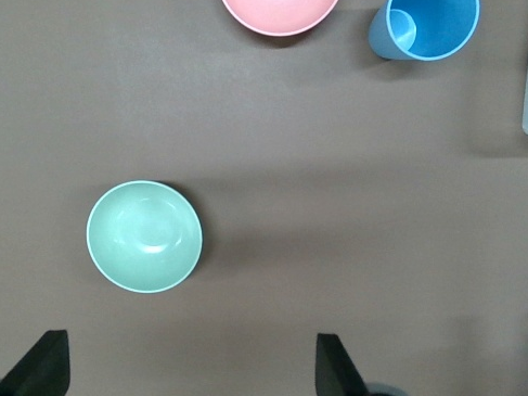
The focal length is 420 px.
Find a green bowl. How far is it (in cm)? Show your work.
Location: (142, 226)
Edge pixels: (87, 236), (202, 236)
Size in the image = 202 - 87 = 115 px
Physical size ≈ 13.6 cm
Distance = focal length · physical size / size in the image = 420 · 13.6 / 115 = 49.7 cm
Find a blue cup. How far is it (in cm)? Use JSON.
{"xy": [427, 20], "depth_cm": 44.8}
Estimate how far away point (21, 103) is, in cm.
51.4
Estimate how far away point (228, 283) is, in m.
0.545
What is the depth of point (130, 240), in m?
0.533
